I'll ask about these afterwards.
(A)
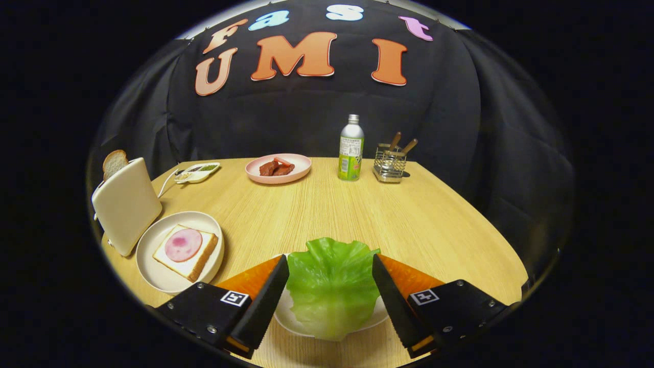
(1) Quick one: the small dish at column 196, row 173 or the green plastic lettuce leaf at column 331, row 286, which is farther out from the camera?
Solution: The small dish
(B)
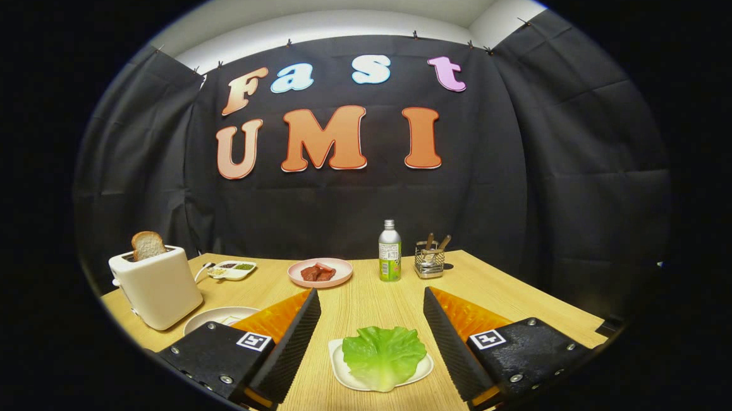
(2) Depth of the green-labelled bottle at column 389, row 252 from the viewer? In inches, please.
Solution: Approx. 21.4 in
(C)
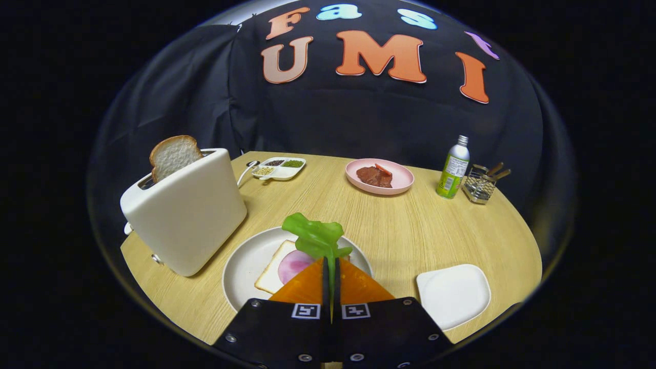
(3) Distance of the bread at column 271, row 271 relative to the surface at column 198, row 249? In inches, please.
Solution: Approx. 5.0 in
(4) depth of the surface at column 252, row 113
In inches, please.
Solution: Approx. 32.8 in
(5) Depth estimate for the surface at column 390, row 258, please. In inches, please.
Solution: Approx. 9.5 in
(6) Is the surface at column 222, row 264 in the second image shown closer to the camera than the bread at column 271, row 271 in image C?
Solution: No
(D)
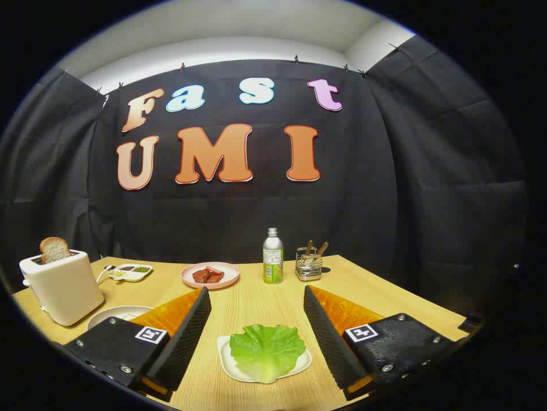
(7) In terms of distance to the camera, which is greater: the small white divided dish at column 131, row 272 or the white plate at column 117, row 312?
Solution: The small white divided dish
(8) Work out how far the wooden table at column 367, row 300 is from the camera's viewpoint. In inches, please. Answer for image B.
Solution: Approx. 18.1 in
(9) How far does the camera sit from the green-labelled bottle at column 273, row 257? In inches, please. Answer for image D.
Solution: Approx. 21.2 in
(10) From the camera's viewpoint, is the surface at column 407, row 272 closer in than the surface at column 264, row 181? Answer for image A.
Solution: Yes
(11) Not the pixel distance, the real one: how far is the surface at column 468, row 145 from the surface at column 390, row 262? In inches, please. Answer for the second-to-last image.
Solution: Approx. 27.4 in
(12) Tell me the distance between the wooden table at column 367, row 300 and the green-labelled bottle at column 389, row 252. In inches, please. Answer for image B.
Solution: Approx. 6.3 in
